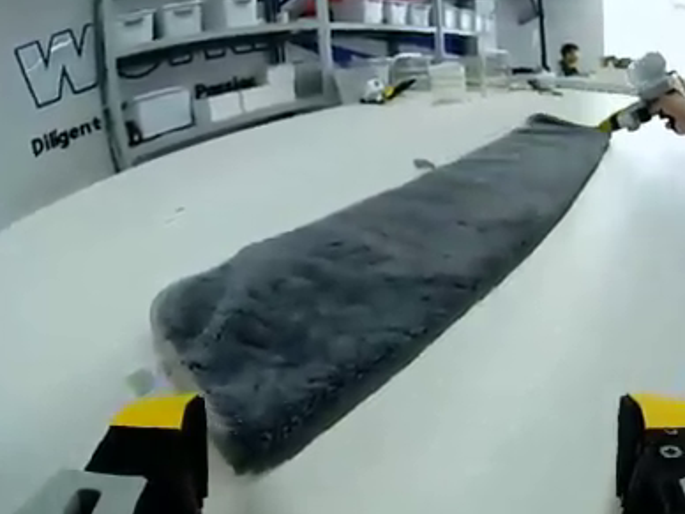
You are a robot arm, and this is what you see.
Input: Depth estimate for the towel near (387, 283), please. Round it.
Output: around 9 in
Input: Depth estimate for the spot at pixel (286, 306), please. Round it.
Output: around 9 in
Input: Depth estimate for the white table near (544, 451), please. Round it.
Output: around 5 in
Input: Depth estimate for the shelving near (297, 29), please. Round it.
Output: around 89 in
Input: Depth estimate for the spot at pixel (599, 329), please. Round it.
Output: around 7 in
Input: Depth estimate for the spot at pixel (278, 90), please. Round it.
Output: around 99 in
